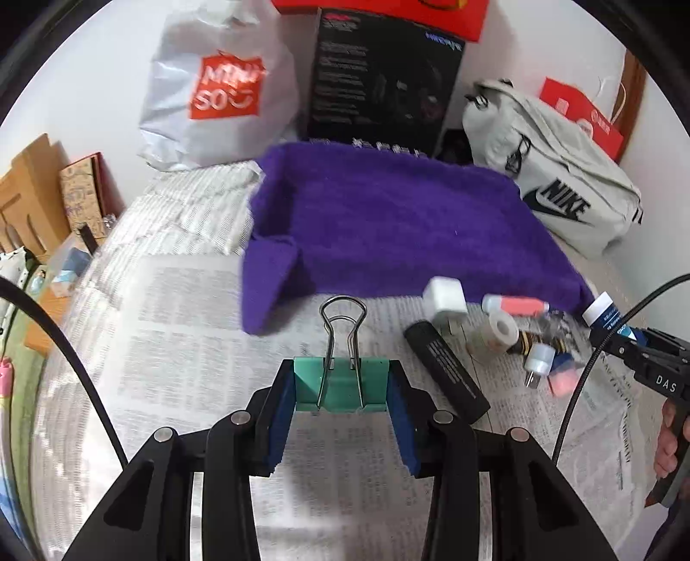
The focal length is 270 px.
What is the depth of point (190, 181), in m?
0.279
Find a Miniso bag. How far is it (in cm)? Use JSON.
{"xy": [220, 91], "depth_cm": 20.7}
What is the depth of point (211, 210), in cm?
24.5
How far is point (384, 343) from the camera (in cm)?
17.5
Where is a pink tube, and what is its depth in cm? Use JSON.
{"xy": [515, 305], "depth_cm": 19.6}
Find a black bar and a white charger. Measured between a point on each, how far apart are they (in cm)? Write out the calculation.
Black bar: pixel (446, 371), depth ≈ 15.4 cm
White charger: pixel (444, 298), depth ≈ 17.3 cm
Difference in the image plane ≈ 4.7 cm
Depth difference = 17.3 - 15.4 = 1.9 cm
Distance = sqrt(difference in the image plane^2 + depth difference^2) = sqrt(4.7^2 + 1.9^2) = 5.1 cm
